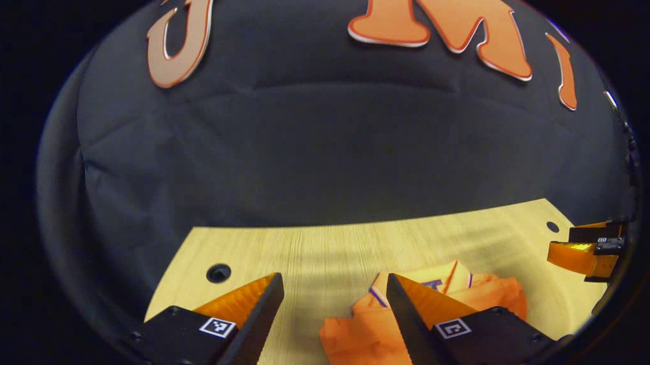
Along the camera's viewing axis, the wooden table located at x=311, y=259 is 0.344 metres out.
Straight-line distance, the wooden table located at x=311, y=259 to the spot at pixel x=418, y=182: 0.256 metres.
From where the picture was taken, the spot at pixel x=487, y=97 is about 0.236 metres away.
Measured from the camera, the spot at pixel x=479, y=299 is 0.187 metres away.
The vector from the spot at pixel x=288, y=85 to the spot at pixel x=487, y=97 has a length of 0.335 metres.
The depth at the spot at pixel x=462, y=152 is 0.308 metres.
As the crow flies, the spot at pixel x=462, y=152 to the spot at pixel x=406, y=259 is 0.247 metres.
